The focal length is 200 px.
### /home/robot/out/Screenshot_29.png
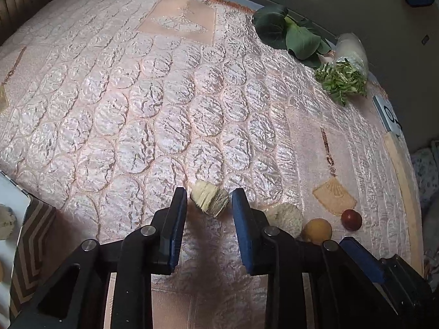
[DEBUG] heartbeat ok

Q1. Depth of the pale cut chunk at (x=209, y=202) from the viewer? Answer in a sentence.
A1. The pale cut chunk at (x=209, y=202) sits about 11.3 centimetres away.

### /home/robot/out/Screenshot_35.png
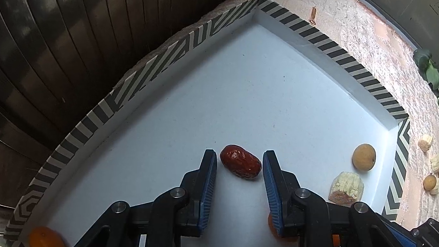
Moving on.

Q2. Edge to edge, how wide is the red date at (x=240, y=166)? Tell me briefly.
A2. Somewhere near 1.7 centimetres.

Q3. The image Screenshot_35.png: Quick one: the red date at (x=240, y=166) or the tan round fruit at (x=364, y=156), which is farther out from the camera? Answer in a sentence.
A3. The tan round fruit is deeper.

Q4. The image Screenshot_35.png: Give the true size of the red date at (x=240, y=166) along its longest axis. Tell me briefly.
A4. Maybe 2.9 centimetres.

